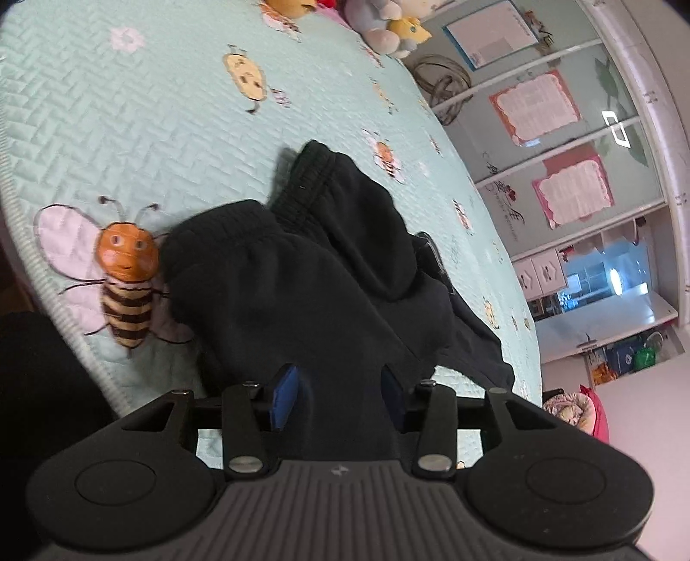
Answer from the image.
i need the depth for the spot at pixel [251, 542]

approx. 3.9 centimeters

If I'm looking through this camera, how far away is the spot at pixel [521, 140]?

approx. 187.2 centimeters

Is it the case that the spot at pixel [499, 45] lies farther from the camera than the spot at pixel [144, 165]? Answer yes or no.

yes

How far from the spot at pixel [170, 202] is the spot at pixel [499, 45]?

approx. 247.6 centimeters

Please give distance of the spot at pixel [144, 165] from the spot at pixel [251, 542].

approx. 27.0 centimeters

